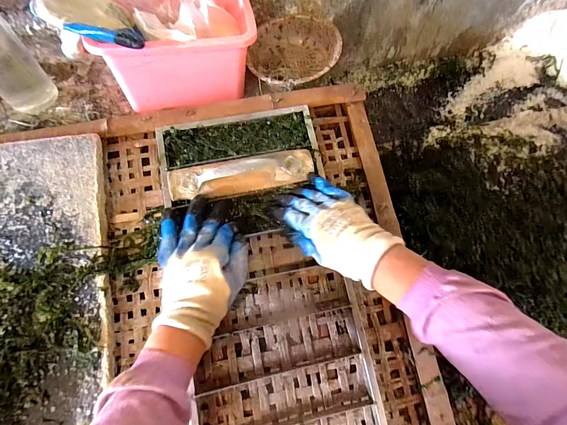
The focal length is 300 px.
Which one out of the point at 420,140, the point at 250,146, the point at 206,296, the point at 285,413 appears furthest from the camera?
the point at 420,140

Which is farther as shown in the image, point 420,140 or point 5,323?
point 420,140

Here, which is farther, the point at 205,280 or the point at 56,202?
the point at 56,202

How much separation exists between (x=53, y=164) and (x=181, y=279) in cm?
28.7

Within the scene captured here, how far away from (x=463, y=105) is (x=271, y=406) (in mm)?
859

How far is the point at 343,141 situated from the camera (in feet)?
1.688

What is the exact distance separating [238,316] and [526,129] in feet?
2.884

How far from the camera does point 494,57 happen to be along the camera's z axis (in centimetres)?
87.9

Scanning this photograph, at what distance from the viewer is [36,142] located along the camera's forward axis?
1.479 ft

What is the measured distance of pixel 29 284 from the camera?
0.396 meters

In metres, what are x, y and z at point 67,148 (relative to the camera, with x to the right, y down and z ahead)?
(-0.330, -0.098, 0.449)

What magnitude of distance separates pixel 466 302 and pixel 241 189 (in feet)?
1.022

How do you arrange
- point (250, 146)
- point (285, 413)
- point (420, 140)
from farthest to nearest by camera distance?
point (420, 140) > point (250, 146) > point (285, 413)

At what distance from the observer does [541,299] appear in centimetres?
47.6

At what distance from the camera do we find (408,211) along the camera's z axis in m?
0.581

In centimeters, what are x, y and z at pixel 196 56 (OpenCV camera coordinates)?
(-14.6, -26.1, 49.1)

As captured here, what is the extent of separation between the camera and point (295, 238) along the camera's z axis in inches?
16.10

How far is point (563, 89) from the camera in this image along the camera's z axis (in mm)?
855

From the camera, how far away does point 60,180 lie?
43.9 centimetres

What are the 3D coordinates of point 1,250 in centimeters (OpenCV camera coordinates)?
(-39.3, 5.3, 41.0)

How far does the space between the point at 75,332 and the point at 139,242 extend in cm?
13.9

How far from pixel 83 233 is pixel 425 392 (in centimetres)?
53.5

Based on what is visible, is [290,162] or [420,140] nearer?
[290,162]
